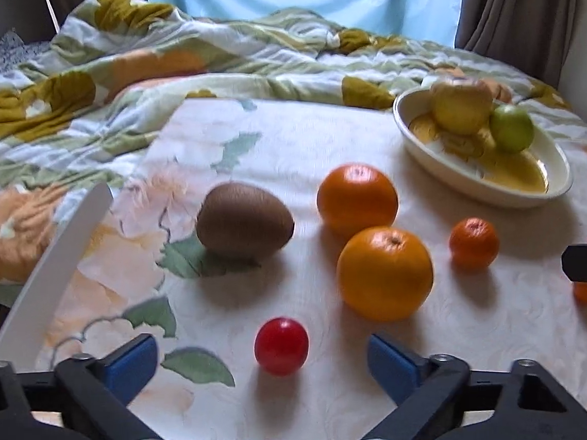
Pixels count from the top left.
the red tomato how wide 1.1 in
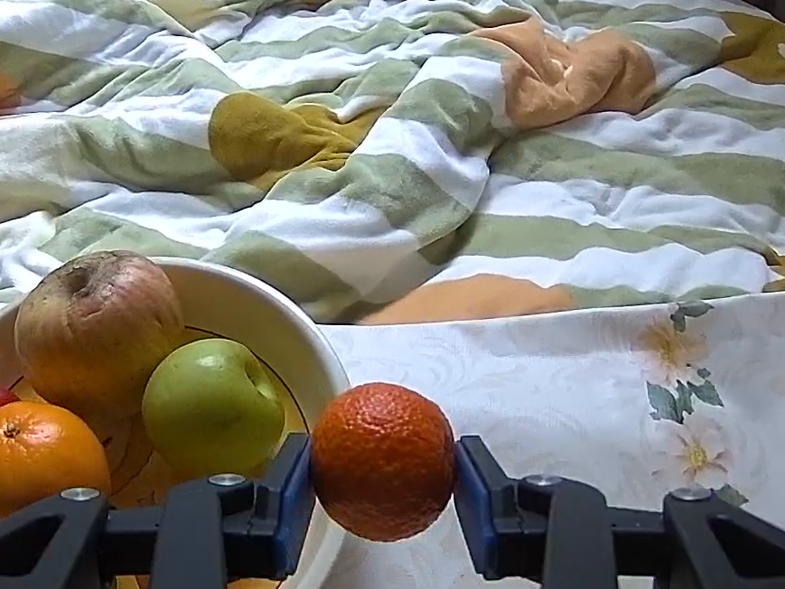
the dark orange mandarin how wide 1.1 in
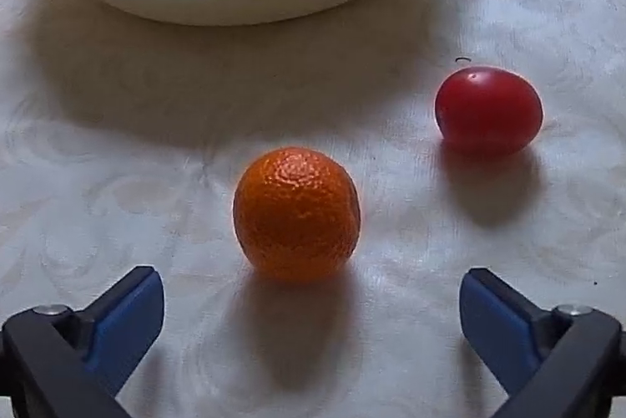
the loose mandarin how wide 1.3 in
